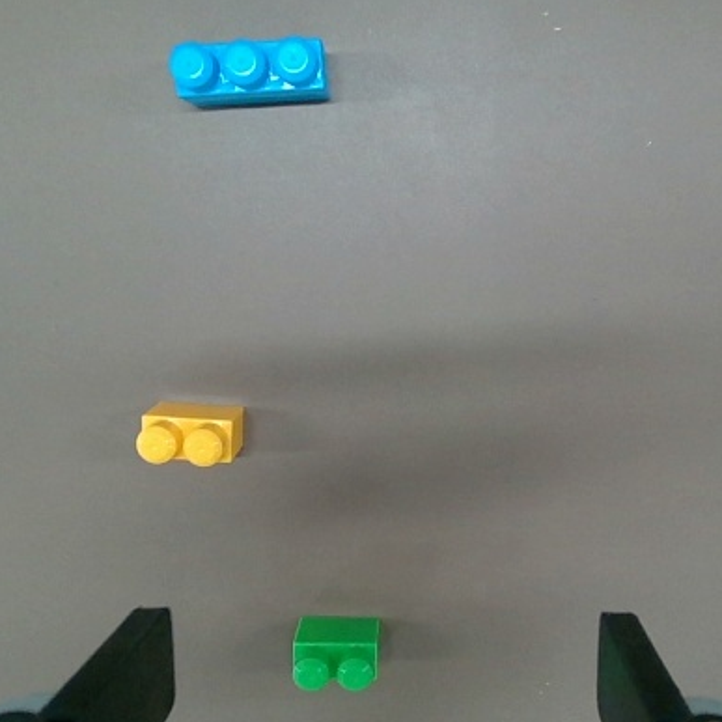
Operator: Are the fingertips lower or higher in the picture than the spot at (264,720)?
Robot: higher
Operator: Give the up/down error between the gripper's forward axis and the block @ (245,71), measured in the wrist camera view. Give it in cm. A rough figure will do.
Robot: up by 21
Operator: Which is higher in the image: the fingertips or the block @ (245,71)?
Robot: the block @ (245,71)
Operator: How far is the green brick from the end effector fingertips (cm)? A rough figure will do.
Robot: 41
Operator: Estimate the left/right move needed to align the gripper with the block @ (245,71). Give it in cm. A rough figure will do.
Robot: left by 11
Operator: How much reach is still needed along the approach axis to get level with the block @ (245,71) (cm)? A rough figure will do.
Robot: 30
